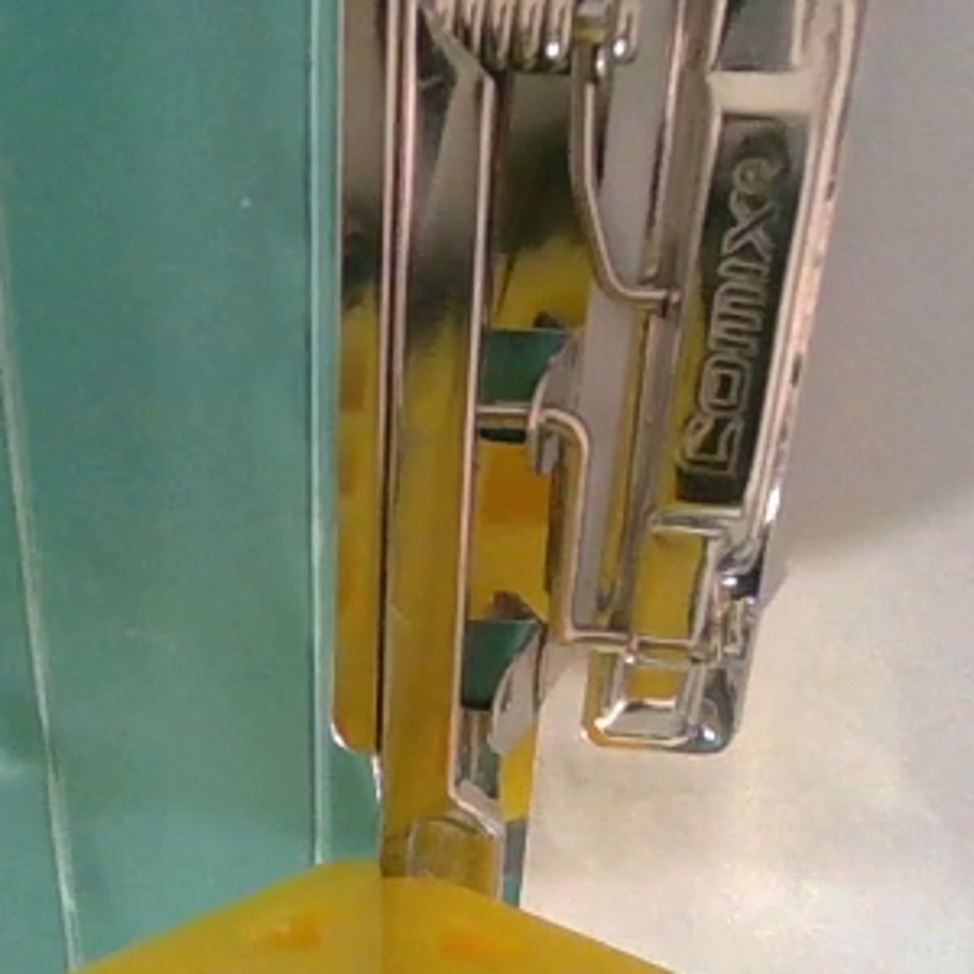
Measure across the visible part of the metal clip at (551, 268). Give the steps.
Actual size: about 2.6 cm
Endpoints: (344, 266), (815, 272)
Apparent size = sqrt((815 - 344)^2 + (272 - 266)^2) = 471 px
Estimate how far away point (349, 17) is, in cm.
6.5
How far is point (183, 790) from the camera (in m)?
0.10
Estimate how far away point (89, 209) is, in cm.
7.8
